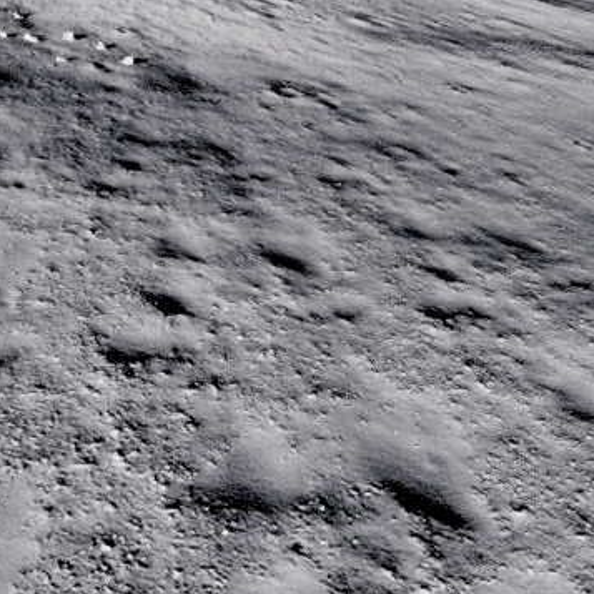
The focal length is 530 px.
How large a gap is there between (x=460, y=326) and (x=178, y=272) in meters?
3.90

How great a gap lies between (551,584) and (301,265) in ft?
16.7

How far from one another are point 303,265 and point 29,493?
4.68 m

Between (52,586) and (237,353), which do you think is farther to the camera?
(237,353)

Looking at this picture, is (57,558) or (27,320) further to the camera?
(27,320)

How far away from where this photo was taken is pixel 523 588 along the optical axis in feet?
13.9

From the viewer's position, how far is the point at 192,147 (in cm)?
1086

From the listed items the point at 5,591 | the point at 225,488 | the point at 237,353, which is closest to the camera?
the point at 5,591

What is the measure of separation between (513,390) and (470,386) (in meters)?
0.54

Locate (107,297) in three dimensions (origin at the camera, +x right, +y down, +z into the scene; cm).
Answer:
(-237, 3, 681)

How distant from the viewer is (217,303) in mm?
6947

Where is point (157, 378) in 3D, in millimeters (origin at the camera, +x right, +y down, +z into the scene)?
(-1505, 908, 5764)

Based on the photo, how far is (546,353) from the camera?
22.5 ft

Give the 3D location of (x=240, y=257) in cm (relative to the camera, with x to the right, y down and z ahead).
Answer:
(-81, -54, 790)

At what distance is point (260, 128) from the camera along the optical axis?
1211cm

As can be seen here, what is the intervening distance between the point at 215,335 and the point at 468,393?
3.08m

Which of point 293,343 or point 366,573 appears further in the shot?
point 293,343

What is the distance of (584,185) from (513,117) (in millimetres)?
4248

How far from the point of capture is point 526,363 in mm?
6654

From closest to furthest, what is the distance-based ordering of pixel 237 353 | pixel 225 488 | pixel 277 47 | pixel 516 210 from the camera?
pixel 225 488 < pixel 237 353 < pixel 516 210 < pixel 277 47

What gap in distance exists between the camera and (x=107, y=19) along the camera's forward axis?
712 inches

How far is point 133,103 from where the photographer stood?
40.6ft

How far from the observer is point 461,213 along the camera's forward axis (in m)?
9.93
